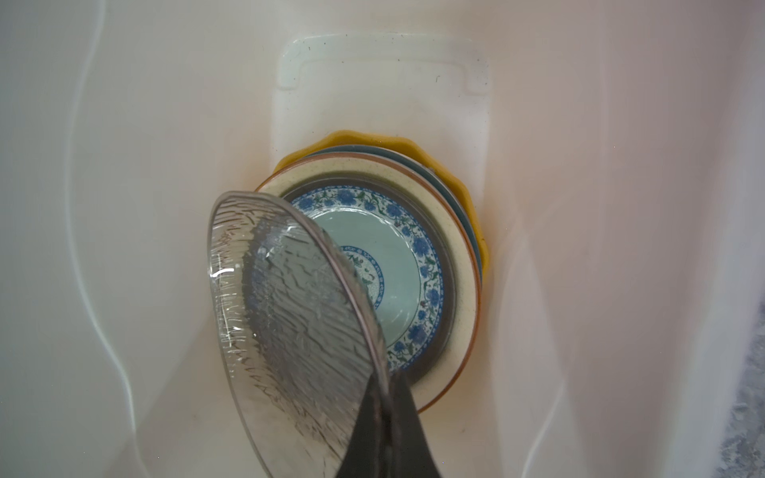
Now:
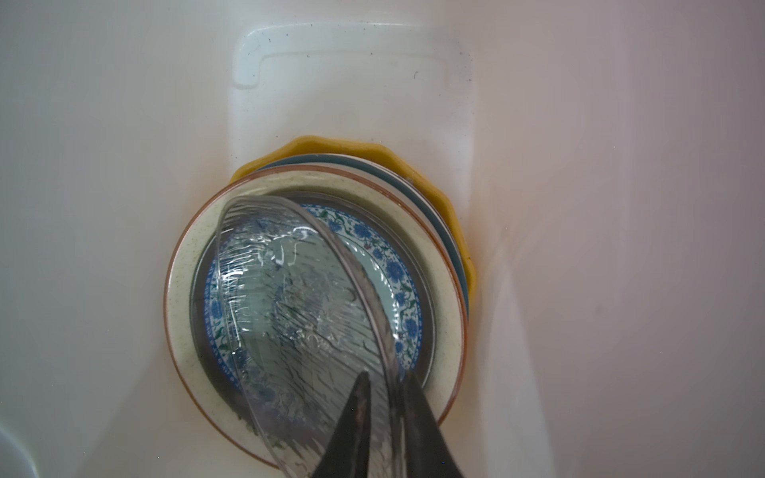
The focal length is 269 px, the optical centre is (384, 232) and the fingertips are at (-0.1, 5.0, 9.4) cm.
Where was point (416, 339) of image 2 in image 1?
[437, 306]
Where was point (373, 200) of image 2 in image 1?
[402, 184]
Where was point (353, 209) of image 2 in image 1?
[388, 190]
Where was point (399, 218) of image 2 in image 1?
[424, 200]
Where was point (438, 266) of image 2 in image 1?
[457, 242]
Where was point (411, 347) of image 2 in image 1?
[433, 314]
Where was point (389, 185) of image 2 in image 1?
[415, 173]
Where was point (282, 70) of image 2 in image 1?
[320, 74]
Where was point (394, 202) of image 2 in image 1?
[420, 186]
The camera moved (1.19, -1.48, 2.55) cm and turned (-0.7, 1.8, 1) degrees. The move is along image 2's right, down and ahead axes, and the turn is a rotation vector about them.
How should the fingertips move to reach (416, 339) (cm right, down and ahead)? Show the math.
Same point in image 1: (437, 306)
Lens distortion: small
Corrected for the turn = (437, 306) rotated by (0.7, -1.8, -1) degrees = (429, 301)
Disparity in y = 301 - 339 = -38 px
Pixels from centre = 301 - 232 = 69 px
Depth = (focal length * move down - pixels from centre * move ahead) / disparity = (269 * (-1.48) - 69 * 2.55) / (-38) = (-398.12 - 175.95) / (-38) = -574.07 / (-38) = 15.1 cm
Right of the camera: about 1.8 cm
Down from the camera: about 5.6 cm
Offset = (right, down, depth) - fingertips = (1.8, 5.6, 15.1) - (-0.1, 5.0, 9.4) = (1.9, 0.6, 5.7) cm
Between the fingers? no
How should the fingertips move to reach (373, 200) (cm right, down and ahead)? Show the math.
Same point in image 1: (402, 184)
Lens distortion: small
Corrected for the turn = (402, 184) rotated by (0.7, -1.8, -1) degrees = (393, 180)
Disparity in x = 393 - 373 = 20 px
Pixels from centre = 393 - 384 = 9 px
Depth = (focal length * move right - pixels from centre * move ahead) / disparity = (269 * 1.19 - 9 * 2.55) / 20 = (320.11 - 22.95) / 20 = 297.16 / 20 = 14.9 cm
Right of the camera = (x - centre x) * depth / focal length = (373 - 384) * 14.9 / 269 = -0.6 cm
Down from the camera = (y - centre y) * depth / focal length = (200 - 232) * 14.9 / 269 = -1.8 cm
Offset = (right, down, depth) - fingertips = (-0.6, -1.8, 14.9) - (-0.1, 5.0, 9.4) = (-0.5, -6.8, 5.5) cm
Between the fingers? no
